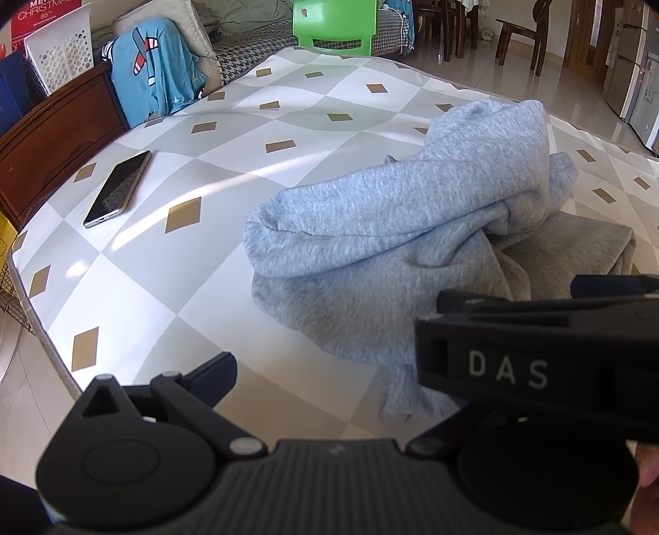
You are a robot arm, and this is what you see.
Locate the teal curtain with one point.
I don't see a teal curtain.
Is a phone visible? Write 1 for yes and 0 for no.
1
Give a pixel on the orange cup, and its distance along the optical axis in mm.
The camera can't see the orange cup from here.
